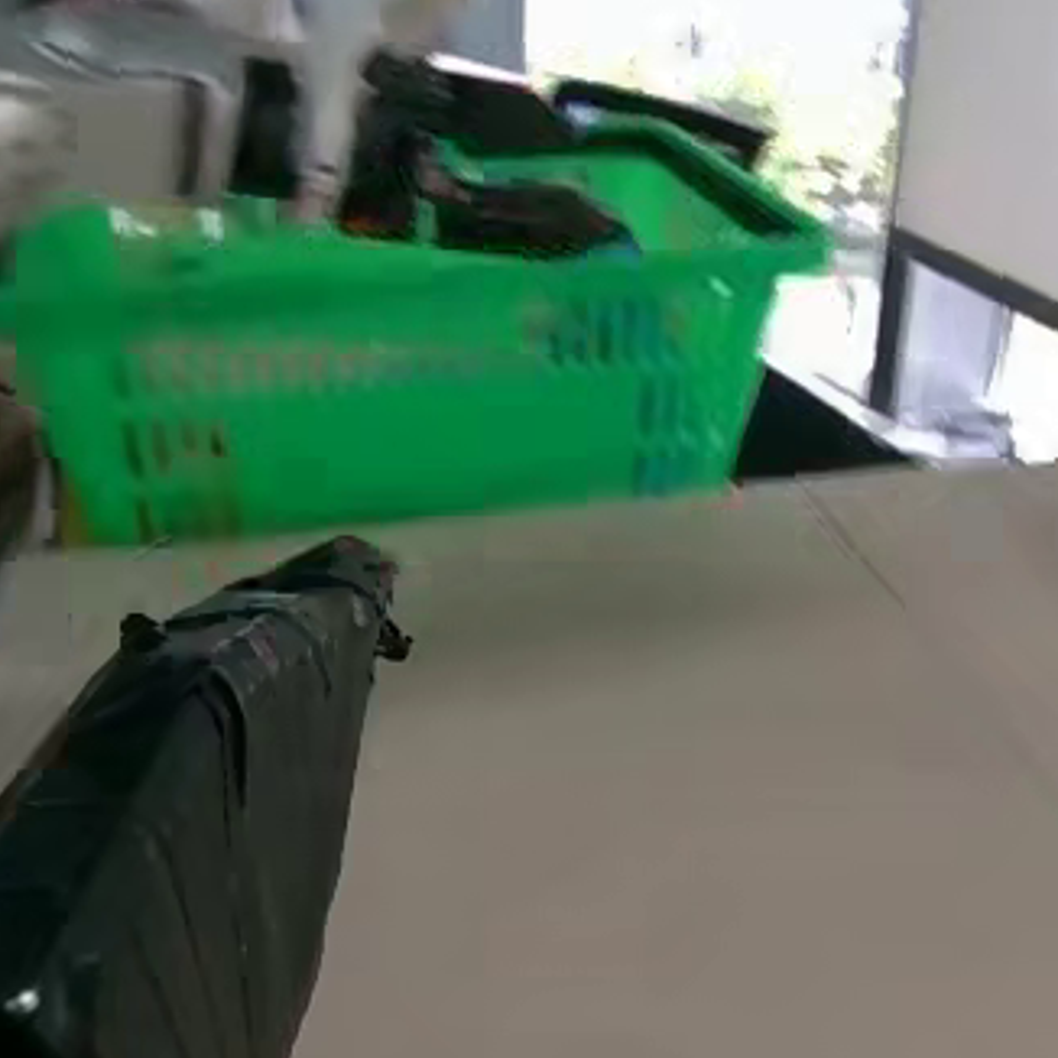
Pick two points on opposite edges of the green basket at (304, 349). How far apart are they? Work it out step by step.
Real size ≈ 37.1 cm
Opposite edges: (24, 385), (775, 291)
Size in the image = √((775 − 24)² + (385 − 291)²) = 757 px
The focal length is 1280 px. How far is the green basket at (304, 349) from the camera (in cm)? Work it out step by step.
Distance from the camera = focal length × real size / size in the image = 1280 × 37.1 / 757 = 62.7 cm
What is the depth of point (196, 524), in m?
0.625
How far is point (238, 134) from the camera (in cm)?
40.8
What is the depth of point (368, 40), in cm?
40.2
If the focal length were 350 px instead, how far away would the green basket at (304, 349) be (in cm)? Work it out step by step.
Distance from the camera = focal length × real size / size in the image = 350 × 37.1 / 757 = 17.2 cm
